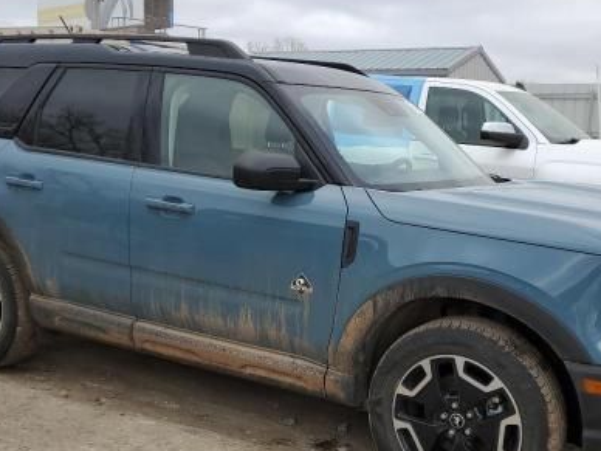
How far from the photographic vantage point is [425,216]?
3.35 m

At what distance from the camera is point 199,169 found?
4.01 metres

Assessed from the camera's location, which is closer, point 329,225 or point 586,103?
point 329,225

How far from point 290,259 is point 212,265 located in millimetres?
435

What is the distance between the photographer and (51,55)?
4.70 m

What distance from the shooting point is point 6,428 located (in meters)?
4.03

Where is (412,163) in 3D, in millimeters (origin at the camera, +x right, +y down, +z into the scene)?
(557, -306, 4039)

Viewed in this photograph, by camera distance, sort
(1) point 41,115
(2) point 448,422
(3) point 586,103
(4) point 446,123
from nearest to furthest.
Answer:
(2) point 448,422
(1) point 41,115
(4) point 446,123
(3) point 586,103

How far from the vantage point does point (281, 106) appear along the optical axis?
383 centimetres

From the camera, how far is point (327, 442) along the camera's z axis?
13.1ft

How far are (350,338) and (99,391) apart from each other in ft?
6.06

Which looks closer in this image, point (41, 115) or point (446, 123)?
point (41, 115)

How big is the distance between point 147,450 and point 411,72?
20000mm

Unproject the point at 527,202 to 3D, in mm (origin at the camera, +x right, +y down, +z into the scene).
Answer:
(980, -101, 3479)

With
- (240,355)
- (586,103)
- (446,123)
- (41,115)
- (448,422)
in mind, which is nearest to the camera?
(448,422)

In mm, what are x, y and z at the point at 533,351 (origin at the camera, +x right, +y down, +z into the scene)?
(904, 486, 3091)

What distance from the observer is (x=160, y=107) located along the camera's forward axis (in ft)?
13.8

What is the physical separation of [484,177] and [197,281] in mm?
1608

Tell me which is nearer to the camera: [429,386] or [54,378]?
[429,386]

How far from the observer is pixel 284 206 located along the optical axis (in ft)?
11.9

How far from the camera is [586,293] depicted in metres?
2.95

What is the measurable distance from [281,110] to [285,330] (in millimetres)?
1018

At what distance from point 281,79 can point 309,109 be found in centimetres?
21
